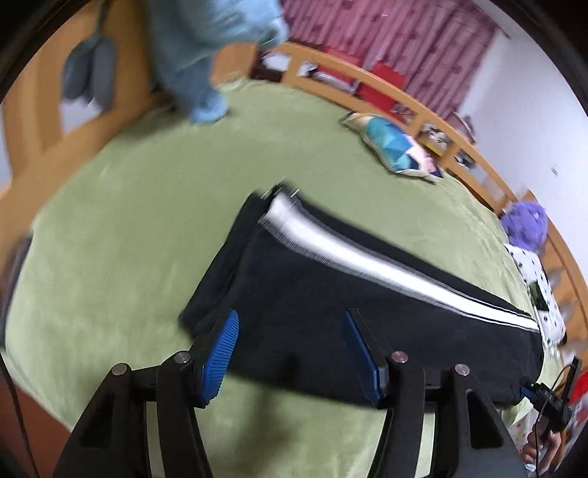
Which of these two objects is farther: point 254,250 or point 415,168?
point 415,168

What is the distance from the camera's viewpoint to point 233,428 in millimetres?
132

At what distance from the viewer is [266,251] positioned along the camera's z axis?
0.723 ft

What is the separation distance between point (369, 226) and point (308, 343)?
0.245 m

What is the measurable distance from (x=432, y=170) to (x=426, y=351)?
0.692m

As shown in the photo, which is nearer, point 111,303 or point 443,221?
point 111,303

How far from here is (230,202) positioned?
11.36 inches

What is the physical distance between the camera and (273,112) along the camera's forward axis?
1.931 ft

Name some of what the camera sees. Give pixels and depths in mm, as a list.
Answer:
- green bed cover (128,239): 197 mm

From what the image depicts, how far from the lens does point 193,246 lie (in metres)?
0.226

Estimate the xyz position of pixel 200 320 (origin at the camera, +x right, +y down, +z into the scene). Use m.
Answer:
(-0.074, 0.054, 0.172)

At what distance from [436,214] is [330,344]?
556mm

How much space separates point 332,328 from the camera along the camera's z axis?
0.667 feet

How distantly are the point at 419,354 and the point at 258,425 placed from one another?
198mm

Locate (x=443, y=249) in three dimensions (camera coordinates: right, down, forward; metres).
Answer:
(0.351, -0.014, 0.431)

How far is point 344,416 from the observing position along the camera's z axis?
16.4cm

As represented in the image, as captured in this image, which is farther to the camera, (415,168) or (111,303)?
(415,168)

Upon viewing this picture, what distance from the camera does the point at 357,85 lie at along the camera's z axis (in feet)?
5.215
